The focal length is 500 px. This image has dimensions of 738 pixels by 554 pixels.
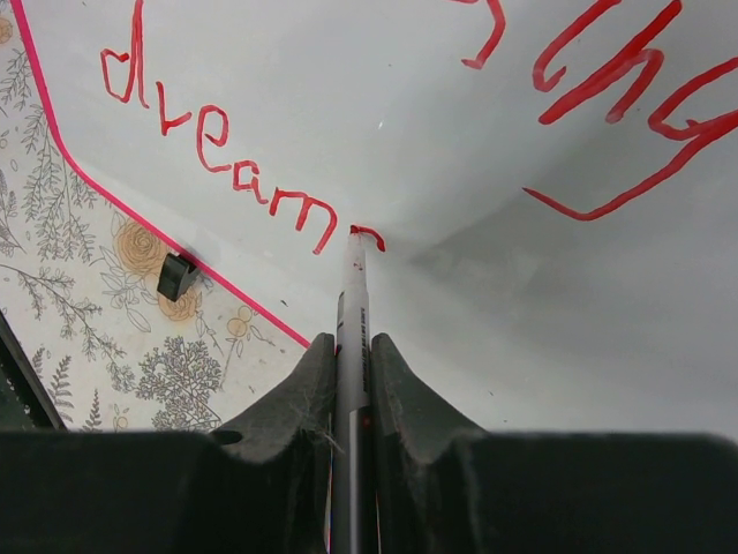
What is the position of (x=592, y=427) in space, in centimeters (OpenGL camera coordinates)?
(8.5, -5.7, -19.0)

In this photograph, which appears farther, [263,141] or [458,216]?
[263,141]

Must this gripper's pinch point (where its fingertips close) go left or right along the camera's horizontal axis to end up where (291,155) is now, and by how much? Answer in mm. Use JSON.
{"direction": "left", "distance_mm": 24}

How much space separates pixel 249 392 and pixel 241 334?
0.037 m

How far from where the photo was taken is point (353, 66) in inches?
5.65

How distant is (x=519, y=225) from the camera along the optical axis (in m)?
0.148

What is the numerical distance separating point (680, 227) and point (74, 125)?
268 millimetres

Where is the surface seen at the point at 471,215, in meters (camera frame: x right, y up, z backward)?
(0.031, 0.019, -0.156)

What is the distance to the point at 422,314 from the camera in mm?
200

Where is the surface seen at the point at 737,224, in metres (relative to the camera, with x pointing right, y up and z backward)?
(0.085, 0.012, -0.117)

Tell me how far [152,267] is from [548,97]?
264 mm

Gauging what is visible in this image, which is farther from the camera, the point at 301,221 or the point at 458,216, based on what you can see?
the point at 301,221

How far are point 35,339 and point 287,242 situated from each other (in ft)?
0.724

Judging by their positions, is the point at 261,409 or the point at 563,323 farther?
the point at 563,323

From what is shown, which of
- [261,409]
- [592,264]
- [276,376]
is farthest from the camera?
[276,376]

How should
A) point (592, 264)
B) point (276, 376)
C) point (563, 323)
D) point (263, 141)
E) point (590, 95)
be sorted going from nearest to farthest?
point (590, 95)
point (592, 264)
point (563, 323)
point (263, 141)
point (276, 376)

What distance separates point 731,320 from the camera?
13.3 centimetres

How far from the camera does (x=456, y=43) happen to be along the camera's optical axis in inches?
4.85

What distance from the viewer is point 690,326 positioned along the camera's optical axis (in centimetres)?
14.0

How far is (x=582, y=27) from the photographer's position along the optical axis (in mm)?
107

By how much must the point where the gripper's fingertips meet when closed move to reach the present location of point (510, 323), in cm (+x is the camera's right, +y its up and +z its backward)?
(5.4, 0.3, -2.8)

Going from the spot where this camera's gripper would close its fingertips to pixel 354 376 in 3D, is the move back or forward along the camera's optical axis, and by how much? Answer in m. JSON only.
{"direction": "back", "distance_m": 0.026}

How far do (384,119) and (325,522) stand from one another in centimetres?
11.0

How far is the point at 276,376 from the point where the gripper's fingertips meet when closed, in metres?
0.167

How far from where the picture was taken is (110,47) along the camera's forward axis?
197 mm

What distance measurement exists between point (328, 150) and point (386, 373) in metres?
0.090

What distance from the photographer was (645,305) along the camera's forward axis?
0.470 feet
